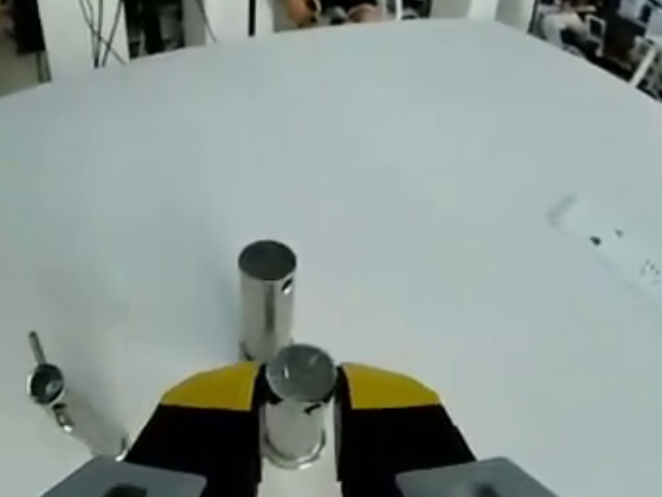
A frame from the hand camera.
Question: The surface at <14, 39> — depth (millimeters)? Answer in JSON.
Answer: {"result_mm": 2529}

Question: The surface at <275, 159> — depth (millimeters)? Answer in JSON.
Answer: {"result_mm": 291}

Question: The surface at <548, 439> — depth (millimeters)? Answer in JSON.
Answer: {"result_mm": 158}

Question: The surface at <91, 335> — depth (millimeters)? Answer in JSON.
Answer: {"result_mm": 171}

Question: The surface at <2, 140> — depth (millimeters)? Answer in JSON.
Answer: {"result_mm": 276}

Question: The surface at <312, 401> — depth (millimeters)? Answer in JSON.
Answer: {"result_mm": 107}

